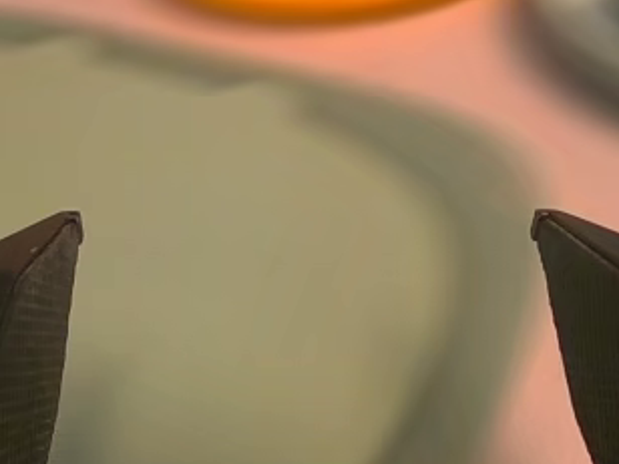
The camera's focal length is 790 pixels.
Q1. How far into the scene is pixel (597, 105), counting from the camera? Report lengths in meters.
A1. Roughly 0.257m.

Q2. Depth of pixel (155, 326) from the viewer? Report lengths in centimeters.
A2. Its depth is about 20.8cm.

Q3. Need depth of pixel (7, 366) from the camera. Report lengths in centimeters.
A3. Its depth is about 9.2cm.

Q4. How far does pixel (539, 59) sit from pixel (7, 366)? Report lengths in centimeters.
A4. About 23.2cm apart.

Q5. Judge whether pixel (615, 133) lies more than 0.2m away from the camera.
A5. Yep.

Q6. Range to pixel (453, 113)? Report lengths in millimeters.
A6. Close to 261mm.

